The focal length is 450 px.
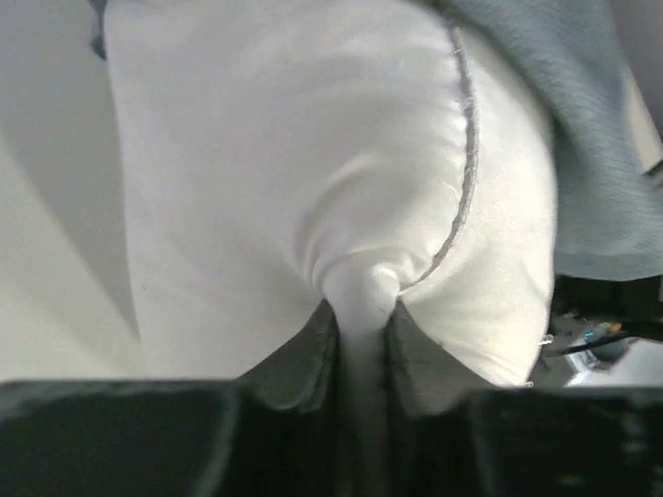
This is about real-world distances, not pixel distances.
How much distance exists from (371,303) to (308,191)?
0.054m

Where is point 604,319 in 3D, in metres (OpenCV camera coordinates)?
(0.298, 0.077, 0.459)

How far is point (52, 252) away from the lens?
1.128 feet

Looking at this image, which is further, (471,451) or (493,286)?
(493,286)

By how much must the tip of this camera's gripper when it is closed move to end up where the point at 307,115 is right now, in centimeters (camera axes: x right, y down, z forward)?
(-1.9, -6.6, 1.3)

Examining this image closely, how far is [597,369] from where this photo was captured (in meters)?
0.519

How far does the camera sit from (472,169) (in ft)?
0.501

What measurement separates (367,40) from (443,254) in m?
0.081

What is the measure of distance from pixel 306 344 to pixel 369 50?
11.0 cm

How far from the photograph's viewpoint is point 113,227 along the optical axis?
358 millimetres

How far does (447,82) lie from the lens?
15.5 cm

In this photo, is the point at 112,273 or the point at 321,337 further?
the point at 112,273

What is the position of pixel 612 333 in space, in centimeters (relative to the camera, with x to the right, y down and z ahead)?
(34.5, 10.5, 51.3)

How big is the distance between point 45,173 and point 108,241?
0.214 ft

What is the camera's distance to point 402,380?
3.04 inches

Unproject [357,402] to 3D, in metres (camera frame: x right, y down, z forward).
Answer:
(0.007, 0.037, 0.108)

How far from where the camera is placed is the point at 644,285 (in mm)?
396

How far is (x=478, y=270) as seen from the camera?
6.04 inches

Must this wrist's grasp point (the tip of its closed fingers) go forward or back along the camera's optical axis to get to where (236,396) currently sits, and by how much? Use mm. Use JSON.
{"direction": "back", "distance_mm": 112}

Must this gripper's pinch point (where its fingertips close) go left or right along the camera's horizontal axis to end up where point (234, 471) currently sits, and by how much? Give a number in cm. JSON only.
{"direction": "left", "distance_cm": 1.9}

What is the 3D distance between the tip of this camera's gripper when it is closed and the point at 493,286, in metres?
0.049

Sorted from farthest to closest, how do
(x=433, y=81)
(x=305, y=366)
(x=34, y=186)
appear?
(x=34, y=186) > (x=433, y=81) > (x=305, y=366)

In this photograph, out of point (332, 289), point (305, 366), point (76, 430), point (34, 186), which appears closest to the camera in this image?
point (76, 430)

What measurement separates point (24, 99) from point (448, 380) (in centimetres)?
38.6

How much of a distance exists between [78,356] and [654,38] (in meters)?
0.765

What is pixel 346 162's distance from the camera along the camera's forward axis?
151 millimetres

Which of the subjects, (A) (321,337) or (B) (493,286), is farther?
(B) (493,286)
